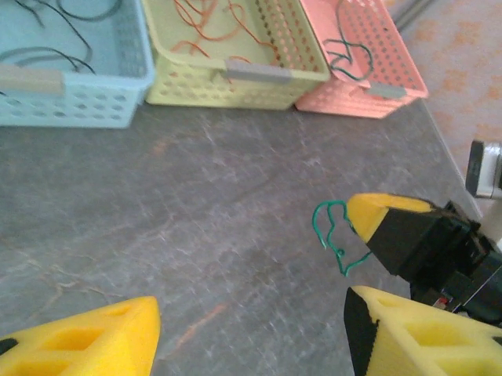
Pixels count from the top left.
If the pink basket near [396, 89] must leave the photo by the nearest side, which way does it travel, left or right?
=> right
Would you need to subtract from the blue basket near [45, 94]'s x-coordinate to reach the centre's x?
=> no
